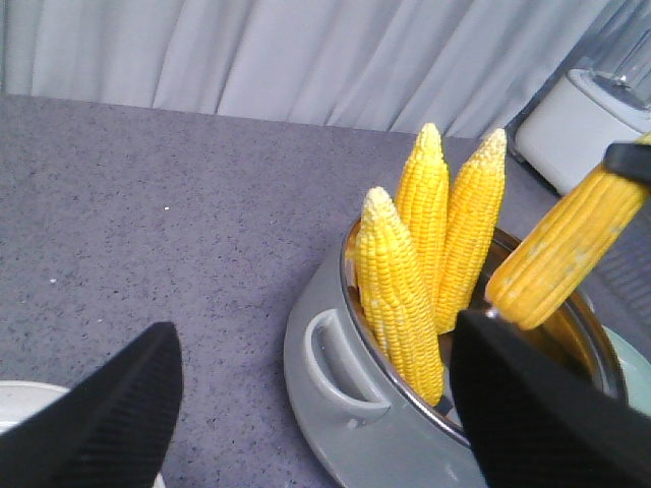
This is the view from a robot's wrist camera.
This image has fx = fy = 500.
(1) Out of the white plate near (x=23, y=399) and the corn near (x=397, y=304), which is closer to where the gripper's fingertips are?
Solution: the corn
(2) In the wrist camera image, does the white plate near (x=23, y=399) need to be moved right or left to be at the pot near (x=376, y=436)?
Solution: right
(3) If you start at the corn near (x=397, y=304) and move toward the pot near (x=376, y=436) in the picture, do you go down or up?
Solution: down
